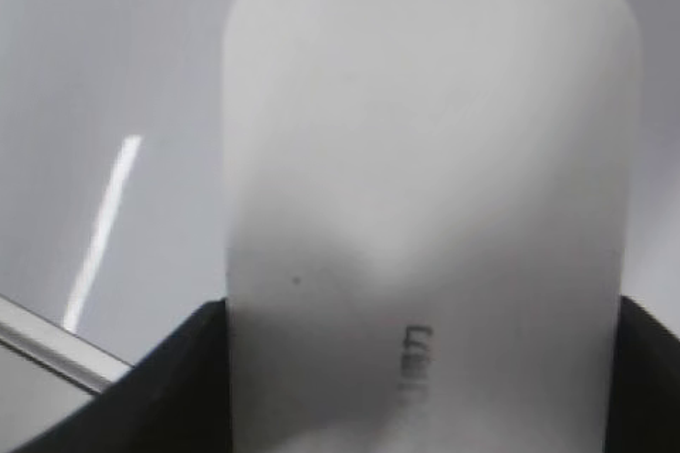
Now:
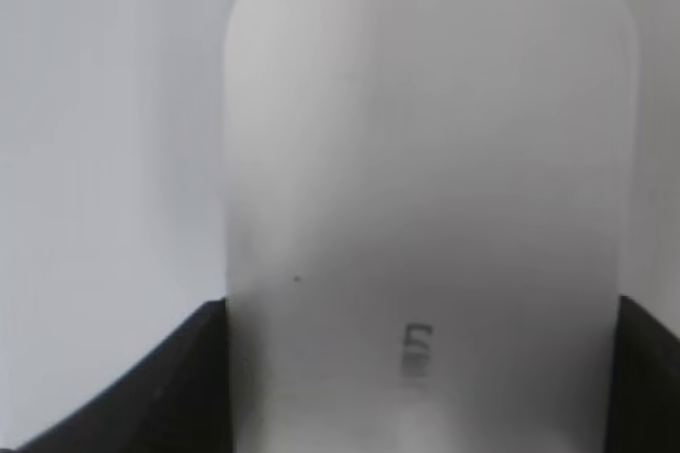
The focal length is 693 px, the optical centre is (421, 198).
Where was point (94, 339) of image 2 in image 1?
[660, 165]
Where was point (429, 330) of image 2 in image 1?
moved
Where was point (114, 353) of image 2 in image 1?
[670, 180]
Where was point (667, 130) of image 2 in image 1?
out of view
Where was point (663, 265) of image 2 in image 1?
out of view
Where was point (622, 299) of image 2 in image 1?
on the gripper
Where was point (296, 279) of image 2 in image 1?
moved
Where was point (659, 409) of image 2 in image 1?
on the gripper
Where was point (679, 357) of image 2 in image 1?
on the gripper
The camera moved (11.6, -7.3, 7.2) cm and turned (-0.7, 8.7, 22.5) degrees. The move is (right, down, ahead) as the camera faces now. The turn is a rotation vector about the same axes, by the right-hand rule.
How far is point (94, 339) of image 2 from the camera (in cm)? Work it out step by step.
Same point in image 1: (660, 165)
Lens distortion: small
Corrected for the turn = (660, 165) rotated by (0.7, -8.7, -22.5) degrees = (519, 92)
Disparity in x = 519 - 94 = 425 px
Pixels from centre = 519 - 421 = 98 px
Depth = (focal length × move right - pixels from centre × move ahead) / disparity = (693 × 11.6 - 98 × 7.2) / 425 = (8038.8 - 705.6) / 425 = 7333.2 / 425 = 17.3 cm
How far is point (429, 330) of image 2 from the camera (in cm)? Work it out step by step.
Same point in image 1: it moved, so can't triangulate
Estimated depth ≈ 10.5 cm
